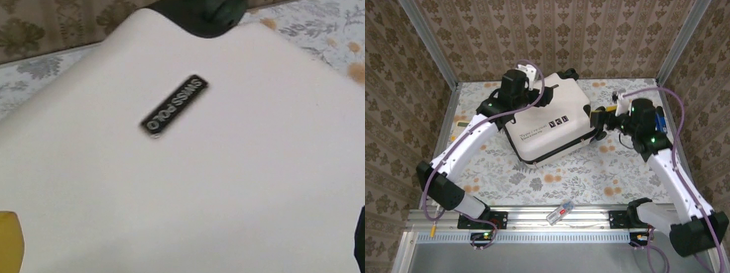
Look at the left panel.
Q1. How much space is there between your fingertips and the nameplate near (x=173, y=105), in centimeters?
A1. 15.1

